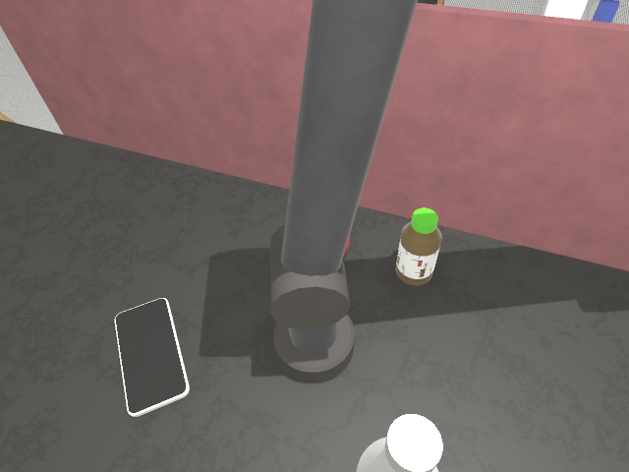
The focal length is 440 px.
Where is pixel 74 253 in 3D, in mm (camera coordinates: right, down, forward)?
(-357, 26, 647)

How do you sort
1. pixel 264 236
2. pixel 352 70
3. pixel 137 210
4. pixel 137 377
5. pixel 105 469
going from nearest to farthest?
pixel 352 70 < pixel 105 469 < pixel 137 377 < pixel 264 236 < pixel 137 210

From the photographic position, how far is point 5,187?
753mm

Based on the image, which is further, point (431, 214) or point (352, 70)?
point (431, 214)

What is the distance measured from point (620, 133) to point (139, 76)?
2.936 feet

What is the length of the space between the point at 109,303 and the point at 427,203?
23.91 inches

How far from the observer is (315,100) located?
0.848ft

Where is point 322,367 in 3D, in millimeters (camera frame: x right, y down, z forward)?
(9, 143, 477)

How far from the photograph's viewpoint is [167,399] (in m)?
0.488

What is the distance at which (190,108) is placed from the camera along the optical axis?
944mm

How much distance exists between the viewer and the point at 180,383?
0.499m

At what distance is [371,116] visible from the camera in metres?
0.263

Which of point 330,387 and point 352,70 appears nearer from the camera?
point 352,70

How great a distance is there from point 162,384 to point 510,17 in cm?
64.9

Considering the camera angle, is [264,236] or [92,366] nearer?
[92,366]

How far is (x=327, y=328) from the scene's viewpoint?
0.457 m

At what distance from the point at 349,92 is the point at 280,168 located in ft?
2.421

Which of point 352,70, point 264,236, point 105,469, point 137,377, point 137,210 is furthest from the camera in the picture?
point 137,210

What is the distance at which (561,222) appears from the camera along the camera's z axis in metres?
0.799

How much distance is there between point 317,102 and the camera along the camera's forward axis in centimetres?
25.8

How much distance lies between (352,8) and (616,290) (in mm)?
540

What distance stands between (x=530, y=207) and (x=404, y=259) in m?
0.384

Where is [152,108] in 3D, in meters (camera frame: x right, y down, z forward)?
(-0.366, -0.288, 0.988)
